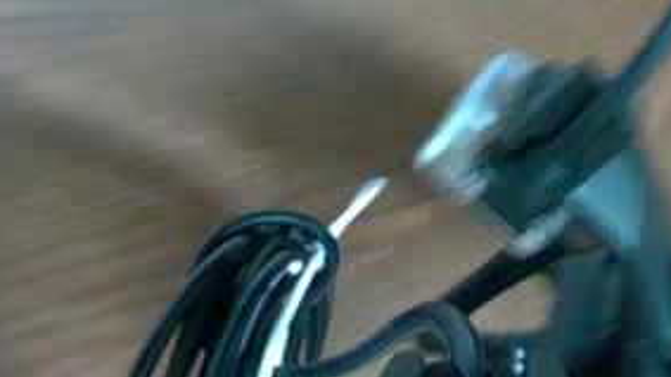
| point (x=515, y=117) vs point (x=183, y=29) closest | Point (x=515, y=117) |
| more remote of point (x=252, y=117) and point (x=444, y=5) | Point (x=444, y=5) |
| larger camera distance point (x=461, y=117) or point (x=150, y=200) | Point (x=150, y=200) |
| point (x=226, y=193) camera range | 45 cm |
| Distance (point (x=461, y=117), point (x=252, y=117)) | 31 cm |
